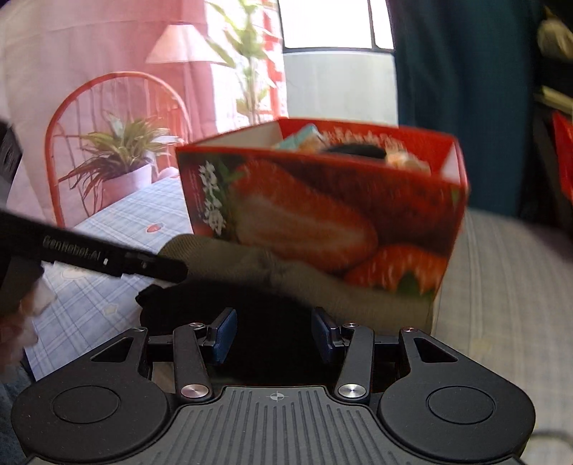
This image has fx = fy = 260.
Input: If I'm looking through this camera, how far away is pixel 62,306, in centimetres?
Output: about 26.0 cm
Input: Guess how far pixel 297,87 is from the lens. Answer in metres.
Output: about 1.763 m
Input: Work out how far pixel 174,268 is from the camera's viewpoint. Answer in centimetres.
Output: about 18.2 cm
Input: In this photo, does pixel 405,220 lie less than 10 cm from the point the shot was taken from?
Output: no
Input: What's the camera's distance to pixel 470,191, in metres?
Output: about 0.402 m
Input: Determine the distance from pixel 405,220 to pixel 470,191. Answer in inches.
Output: about 14.7 in
